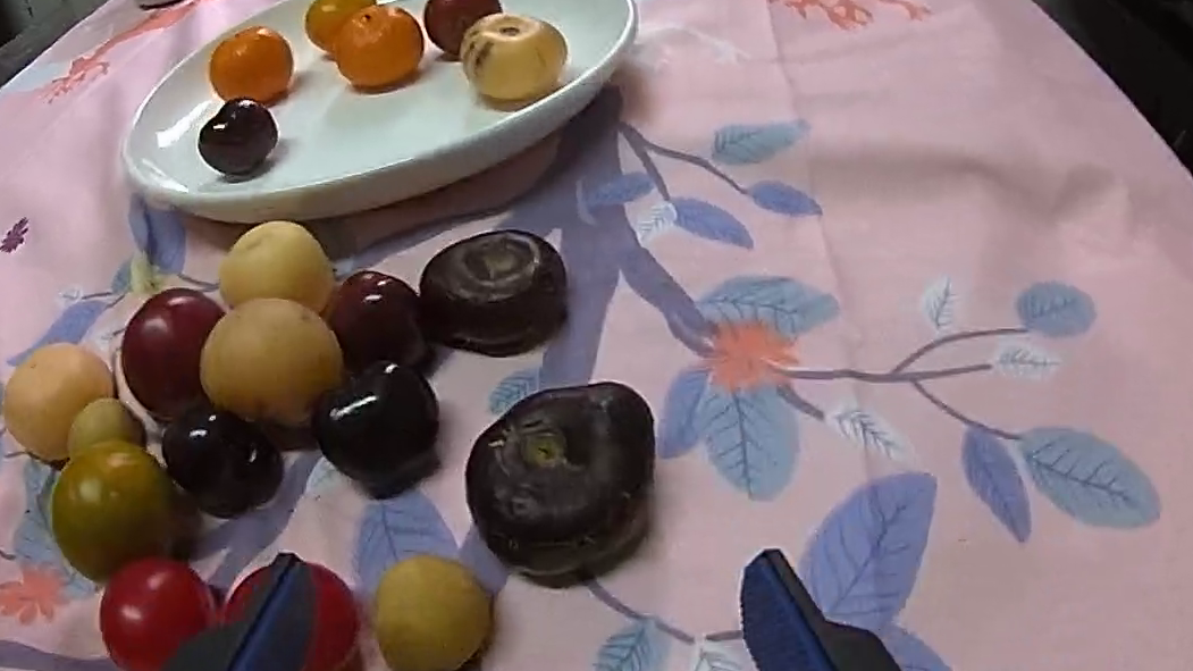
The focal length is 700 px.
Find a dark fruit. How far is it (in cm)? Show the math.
Location: (557, 478)
Opposite edges: (466, 493), (653, 470)
Size in pixels = √((653 - 466)² + (493 - 470)²) = 188 px
Physical size ≈ 4.3 cm
Depth = focal length · physical size / size in pixels = 700 · 4.3 / 188 = 16.0 cm
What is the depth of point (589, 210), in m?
0.25
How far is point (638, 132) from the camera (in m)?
0.27
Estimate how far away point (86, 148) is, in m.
0.37
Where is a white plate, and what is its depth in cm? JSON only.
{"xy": [350, 150], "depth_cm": 29.0}
